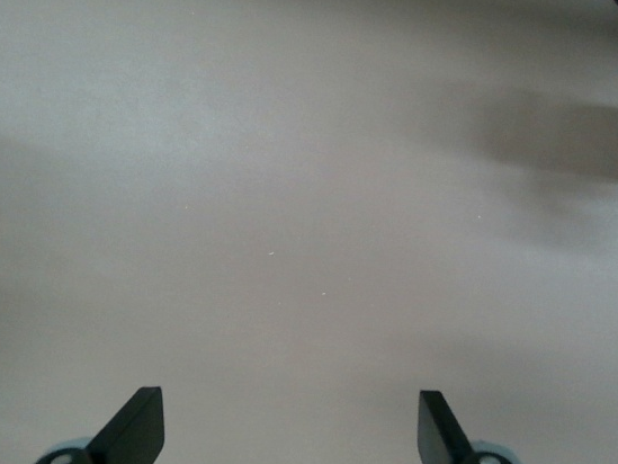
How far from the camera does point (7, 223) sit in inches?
24.12

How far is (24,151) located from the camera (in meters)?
0.606

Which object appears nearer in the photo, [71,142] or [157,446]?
[157,446]

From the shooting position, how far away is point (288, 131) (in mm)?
586

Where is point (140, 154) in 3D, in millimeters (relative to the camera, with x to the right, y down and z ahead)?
(-228, -104, 598)

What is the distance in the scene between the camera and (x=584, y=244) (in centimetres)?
57.5

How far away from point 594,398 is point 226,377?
20.37 inches

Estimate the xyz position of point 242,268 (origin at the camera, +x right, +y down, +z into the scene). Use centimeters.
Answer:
(-9.0, 5.0, 60.0)

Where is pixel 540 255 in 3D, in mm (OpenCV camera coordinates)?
(316, 31, 579)

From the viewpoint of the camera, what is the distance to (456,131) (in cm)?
57.5

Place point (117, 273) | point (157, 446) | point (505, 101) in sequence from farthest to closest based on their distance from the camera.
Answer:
point (117, 273), point (505, 101), point (157, 446)

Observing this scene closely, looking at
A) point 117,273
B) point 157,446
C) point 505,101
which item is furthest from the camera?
point 117,273

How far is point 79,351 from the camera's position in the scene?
618 millimetres

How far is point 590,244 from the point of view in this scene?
57.5 centimetres

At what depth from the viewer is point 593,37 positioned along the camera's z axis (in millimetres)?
560

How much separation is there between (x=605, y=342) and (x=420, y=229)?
0.996 feet

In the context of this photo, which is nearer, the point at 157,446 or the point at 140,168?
the point at 157,446

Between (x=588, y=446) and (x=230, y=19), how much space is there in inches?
30.22

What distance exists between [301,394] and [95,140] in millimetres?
450

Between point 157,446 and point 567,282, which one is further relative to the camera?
point 567,282

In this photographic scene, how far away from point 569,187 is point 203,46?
0.524 m

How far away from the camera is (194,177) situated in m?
0.596

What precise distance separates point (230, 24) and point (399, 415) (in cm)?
58.0
